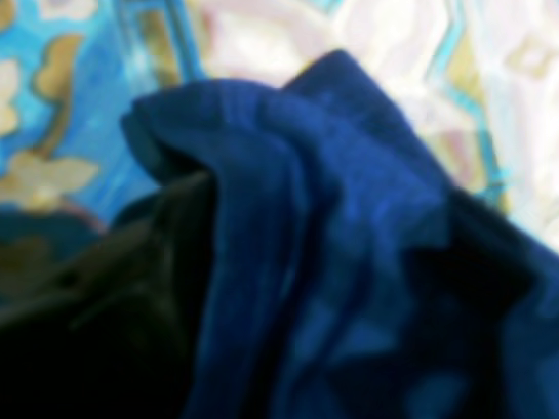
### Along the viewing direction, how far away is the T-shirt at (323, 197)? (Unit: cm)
12.0 centimetres.

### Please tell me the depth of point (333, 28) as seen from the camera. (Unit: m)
0.139 metres.

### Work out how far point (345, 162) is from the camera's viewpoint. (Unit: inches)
4.7 inches.

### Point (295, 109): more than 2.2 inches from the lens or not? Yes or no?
Yes.

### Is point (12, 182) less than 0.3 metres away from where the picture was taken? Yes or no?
Yes.

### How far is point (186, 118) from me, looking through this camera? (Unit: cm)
12.3 centimetres.

